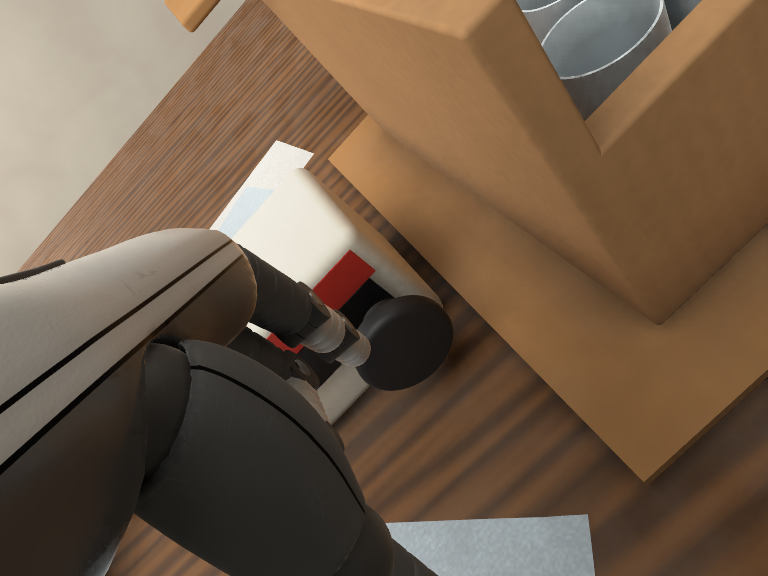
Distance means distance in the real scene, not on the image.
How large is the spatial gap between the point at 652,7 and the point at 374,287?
17.6 cm

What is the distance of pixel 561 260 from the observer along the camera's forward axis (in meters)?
0.278

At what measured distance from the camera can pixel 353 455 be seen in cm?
31.1

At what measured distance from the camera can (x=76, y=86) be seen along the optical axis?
6.047ft

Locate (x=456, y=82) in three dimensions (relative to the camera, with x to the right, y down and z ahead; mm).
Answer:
(22, -63, 165)

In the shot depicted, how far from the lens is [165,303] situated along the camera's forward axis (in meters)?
0.091

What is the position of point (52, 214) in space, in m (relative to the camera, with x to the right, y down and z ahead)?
(-1.229, -0.273, 2.016)

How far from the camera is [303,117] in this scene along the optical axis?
23.57 inches

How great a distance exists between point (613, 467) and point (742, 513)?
45mm

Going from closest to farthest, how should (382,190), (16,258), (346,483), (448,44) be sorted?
1. (346,483)
2. (448,44)
3. (382,190)
4. (16,258)

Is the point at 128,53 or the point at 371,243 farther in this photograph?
the point at 128,53

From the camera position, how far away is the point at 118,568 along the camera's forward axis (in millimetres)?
399

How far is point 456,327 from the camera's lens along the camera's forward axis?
310 millimetres

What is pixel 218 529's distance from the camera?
0.266 feet

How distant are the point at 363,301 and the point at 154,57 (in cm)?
196.2

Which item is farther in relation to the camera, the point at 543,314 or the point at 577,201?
the point at 543,314

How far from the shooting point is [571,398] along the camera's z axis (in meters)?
0.239

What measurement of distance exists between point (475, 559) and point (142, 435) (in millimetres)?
205

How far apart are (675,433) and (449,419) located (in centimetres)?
10.9

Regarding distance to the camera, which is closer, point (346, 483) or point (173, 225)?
point (346, 483)

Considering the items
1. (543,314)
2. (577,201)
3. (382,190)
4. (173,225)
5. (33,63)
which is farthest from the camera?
(33,63)

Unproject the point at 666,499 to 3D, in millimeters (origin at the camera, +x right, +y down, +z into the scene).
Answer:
(106, 79, 203)

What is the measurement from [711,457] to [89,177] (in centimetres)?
221.8
